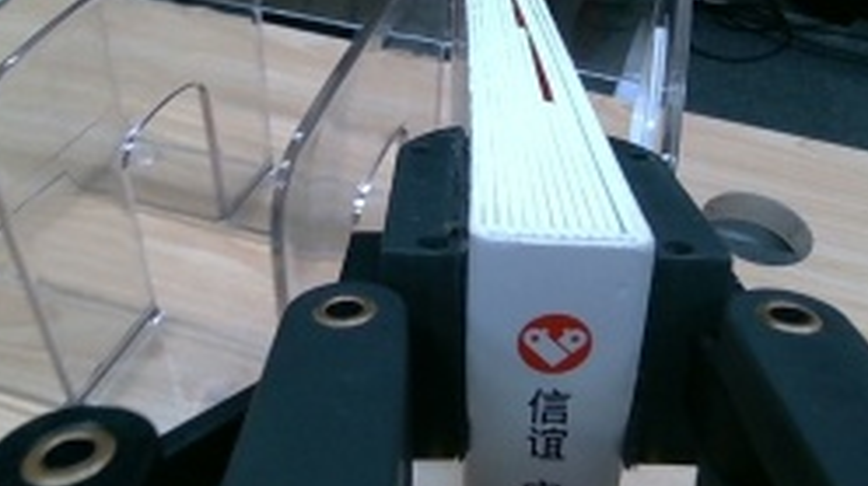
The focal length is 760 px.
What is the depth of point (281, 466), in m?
0.054
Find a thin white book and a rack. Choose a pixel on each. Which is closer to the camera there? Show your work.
Thin white book: at (544, 211), depth ≈ 7.7 cm
Rack: at (40, 152), depth ≈ 20.6 cm
Comparison: 7.7 < 20.6
Answer: thin white book
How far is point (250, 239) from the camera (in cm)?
32.4
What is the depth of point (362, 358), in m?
0.066
